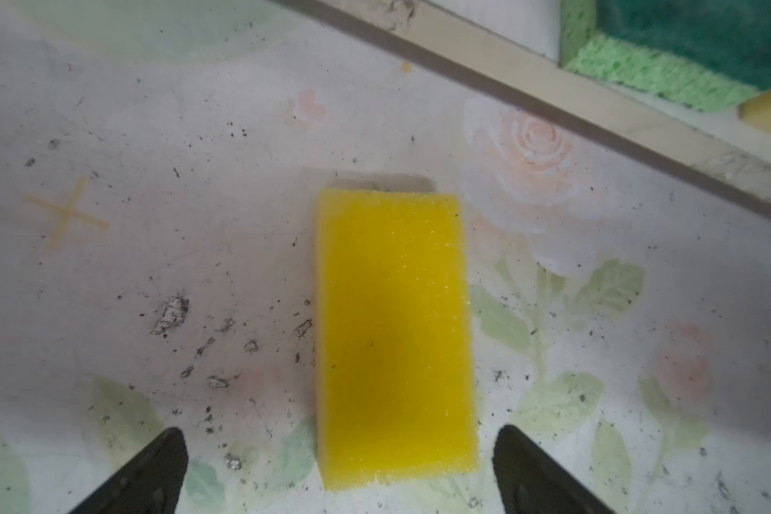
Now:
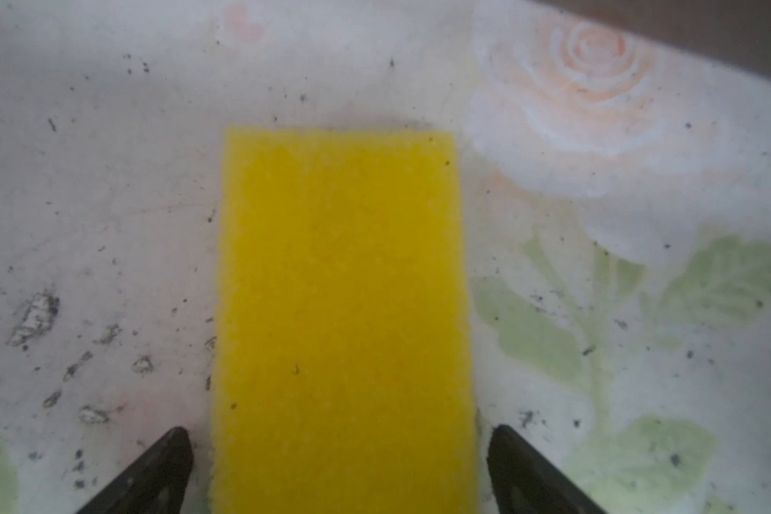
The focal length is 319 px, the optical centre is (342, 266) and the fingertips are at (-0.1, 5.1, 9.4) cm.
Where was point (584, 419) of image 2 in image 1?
[531, 374]
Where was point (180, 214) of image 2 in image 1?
[273, 240]
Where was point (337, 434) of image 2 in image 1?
[391, 385]
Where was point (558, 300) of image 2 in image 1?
[516, 300]
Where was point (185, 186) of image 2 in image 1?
[275, 220]
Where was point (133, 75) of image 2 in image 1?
[235, 137]
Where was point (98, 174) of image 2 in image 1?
[213, 210]
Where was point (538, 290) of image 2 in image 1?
[504, 293]
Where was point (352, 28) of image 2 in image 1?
[386, 112]
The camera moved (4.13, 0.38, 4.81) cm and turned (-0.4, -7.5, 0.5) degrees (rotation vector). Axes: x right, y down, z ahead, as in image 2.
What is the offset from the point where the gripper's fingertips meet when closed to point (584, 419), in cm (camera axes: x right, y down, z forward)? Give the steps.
Same point in image 1: (531, 374)
Lens distortion: small
With the camera's turn undone = (531, 374) rotated by (0.4, 7.5, -0.5) degrees = (593, 380)
Parallax in y = 380 - 419 = -39 px
Pixels from centre = 380 - 266 = 114 px
Depth = (focal length * move down - pixels from centre * move ahead) / parallax = (319 * 0.38 - 114 * 4.81) / (-39) = (121.22 - 548.34) / (-39) = -427.12 / (-39) = 11.0 cm
Right of the camera ~ 8.4 cm
Down from the camera ~ 4.9 cm
From the fingertips = (right, down, depth) - fingertips = (8.4, 4.9, 11.0) - (-0.1, 5.1, 9.4) = (8.5, -0.2, 1.6) cm
Is that point where the fingertips would close? no
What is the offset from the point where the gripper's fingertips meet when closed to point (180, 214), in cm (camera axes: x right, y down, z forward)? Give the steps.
Same point in image 1: (273, 240)
Lens distortion: small
With the camera's turn undone = (273, 240) rotated by (0.4, 7.5, -0.5) degrees = (315, 239)
Parallax in x = 315 - 180 = 135 px
Pixels from centre = 315 - 342 = -27 px
Depth = (focal length * move right - pixels from centre * move ahead) / parallax = (319 * 4.13 - (-27) * 4.81) / 135 = (1317.47 - (-129.87)) / 135 = 1447.34 / 135 = 10.7 cm
Right of the camera = (x - centre x) * depth / focal length = (180 - 342) * 10.7 / 319 = -5.4 cm
Down from the camera = (y - centre y) * depth / focal length = (214 - 266) * 10.7 / 319 = -1.7 cm
From the fingertips = (right, down, depth) - fingertips = (-5.4, -1.7, 10.7) - (-0.1, 5.1, 9.4) = (-5.3, -6.8, 1.3) cm
Is that point where the fingertips would close? no
